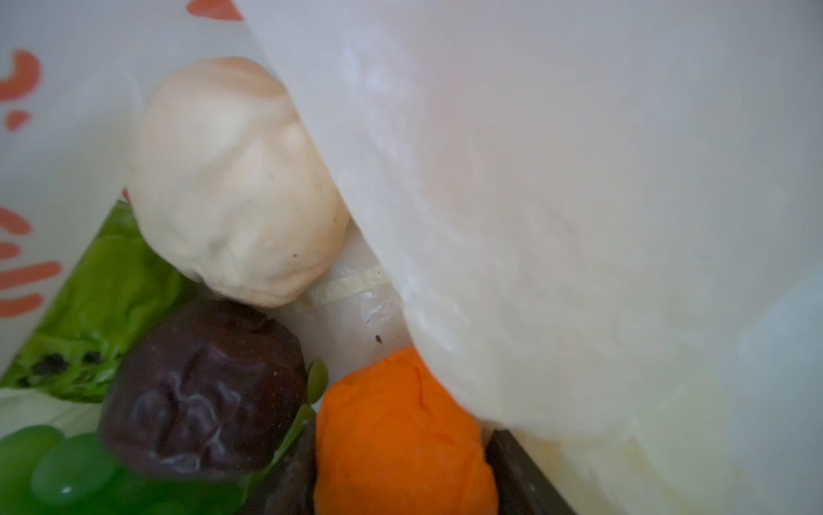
Query: Depth to the pale pear, please.
Result: 0.076 m.
Query: Could you tell me the width of the dark mangosteen?
Result: 0.053 m.
Query: Depth reading at the bumpy green fruit?
Result: 0.087 m.
